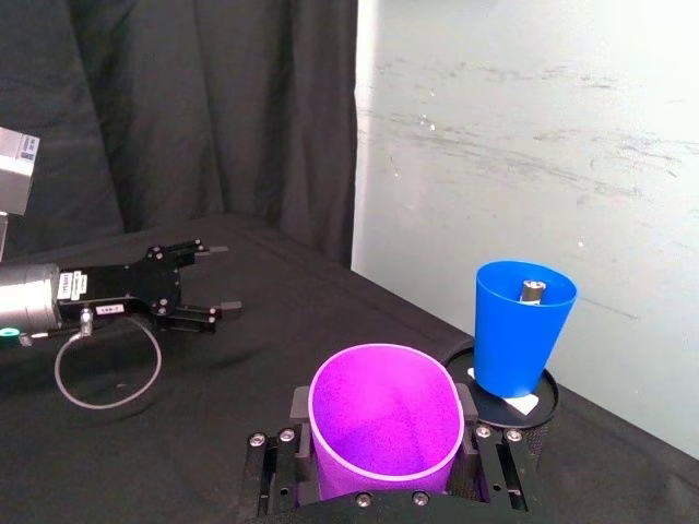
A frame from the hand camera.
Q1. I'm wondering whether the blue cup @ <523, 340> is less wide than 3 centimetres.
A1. no

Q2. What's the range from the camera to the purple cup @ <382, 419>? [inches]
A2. 6.6 inches

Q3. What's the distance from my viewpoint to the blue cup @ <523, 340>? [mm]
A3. 268 millimetres

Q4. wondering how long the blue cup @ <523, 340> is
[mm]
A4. 96 millimetres

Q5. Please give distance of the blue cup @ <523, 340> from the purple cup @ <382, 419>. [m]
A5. 0.139 metres

